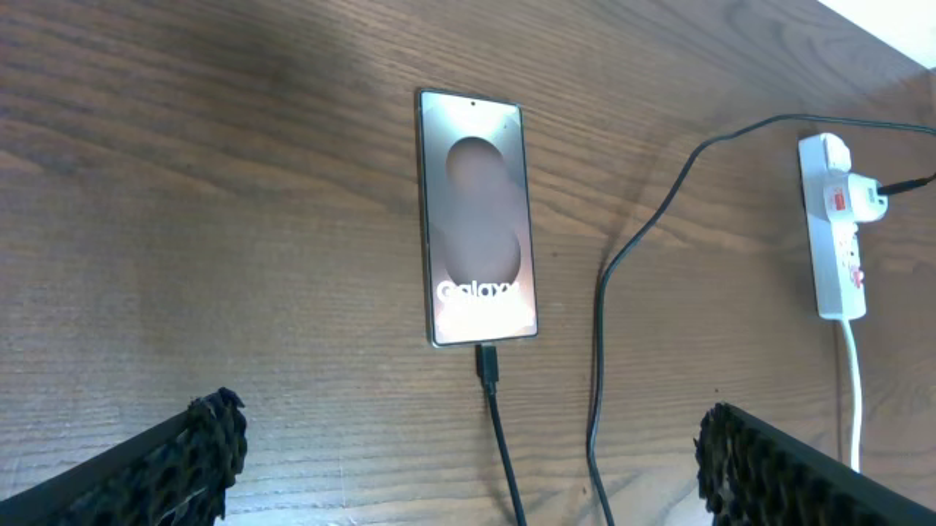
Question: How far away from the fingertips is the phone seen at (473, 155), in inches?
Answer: roughly 9.5 inches

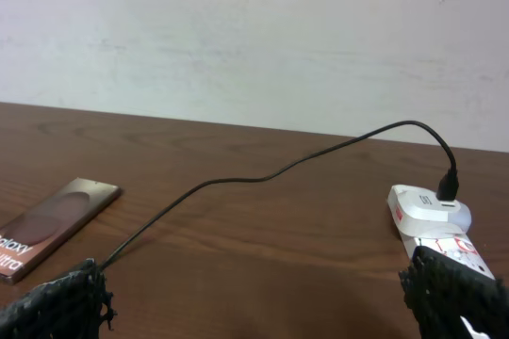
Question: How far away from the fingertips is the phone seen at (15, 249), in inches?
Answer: roughly 13.0 inches

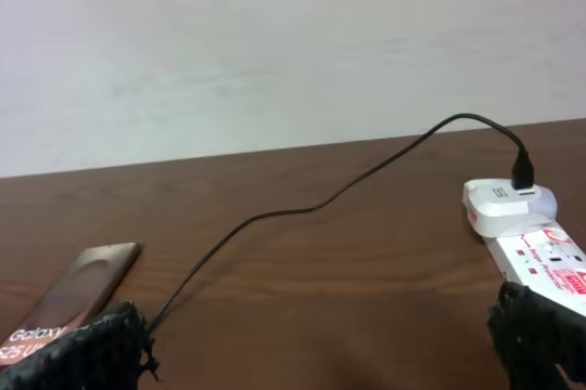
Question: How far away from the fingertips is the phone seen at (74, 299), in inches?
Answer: roughly 14.4 inches

